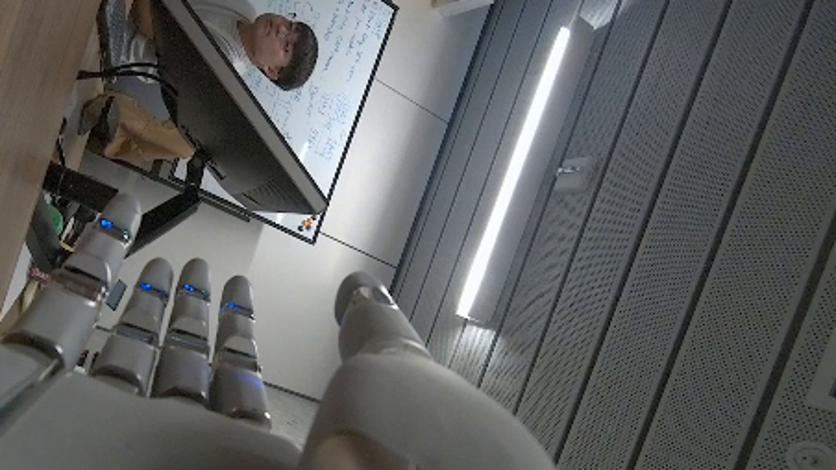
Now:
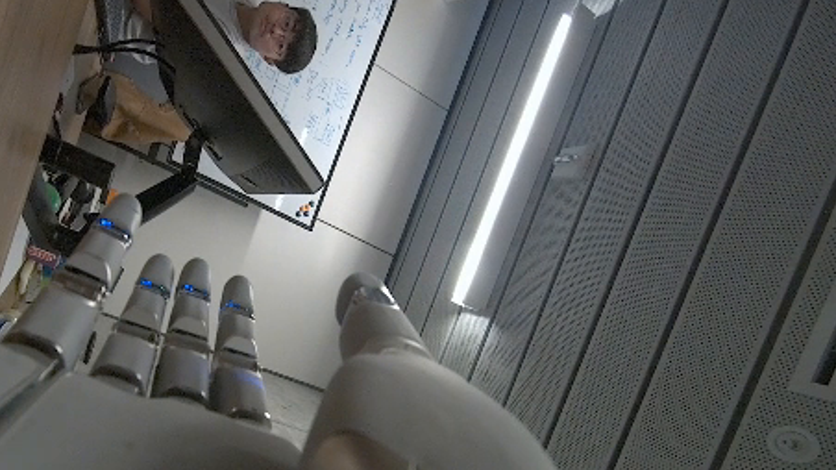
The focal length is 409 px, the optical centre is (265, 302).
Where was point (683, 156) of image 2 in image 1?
[687, 166]
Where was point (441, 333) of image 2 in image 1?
[446, 346]
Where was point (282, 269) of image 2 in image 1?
[285, 282]
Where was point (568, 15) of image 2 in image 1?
[567, 28]
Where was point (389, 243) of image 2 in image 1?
[392, 255]
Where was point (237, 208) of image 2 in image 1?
[240, 223]
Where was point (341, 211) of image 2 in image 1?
[343, 225]
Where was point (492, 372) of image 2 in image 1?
[499, 385]
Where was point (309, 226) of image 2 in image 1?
[311, 240]
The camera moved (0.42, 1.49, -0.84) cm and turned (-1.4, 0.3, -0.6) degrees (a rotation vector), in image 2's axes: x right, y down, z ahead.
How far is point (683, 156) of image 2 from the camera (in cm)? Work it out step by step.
In image 1: (687, 166)
Lens distortion: small, but non-square pixels can throw off triangulation
Depth by eye ≈ 127.9 cm
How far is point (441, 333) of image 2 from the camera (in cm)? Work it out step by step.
In image 1: (446, 346)
Lens distortion: small
Corrected for the turn = (446, 346) rotated by (1.4, -0.3, 0.6) degrees = (443, 338)
Parallax in y = 338 − 333 = 5 px, too small to triangulate
Depth by eye ≈ 197.8 cm
